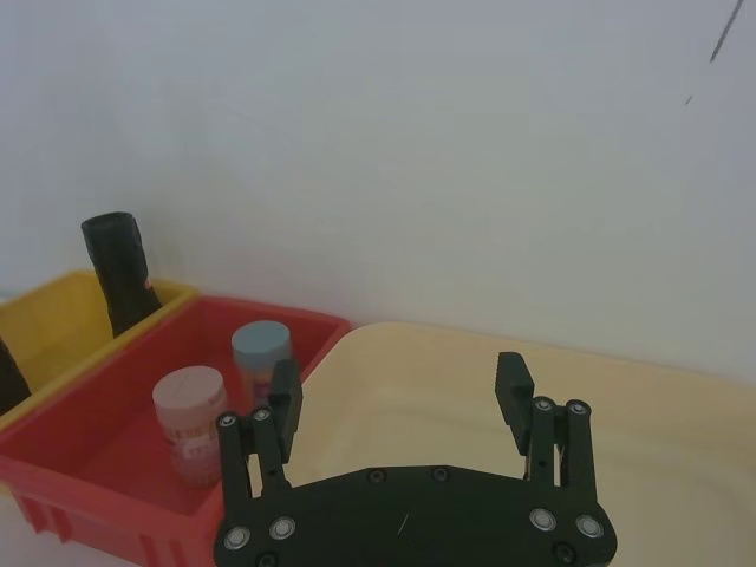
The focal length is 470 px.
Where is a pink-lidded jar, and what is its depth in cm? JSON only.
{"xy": [190, 396], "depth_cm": 32.7}
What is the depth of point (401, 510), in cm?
10.7
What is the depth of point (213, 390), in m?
0.333
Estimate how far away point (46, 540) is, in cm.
31.6
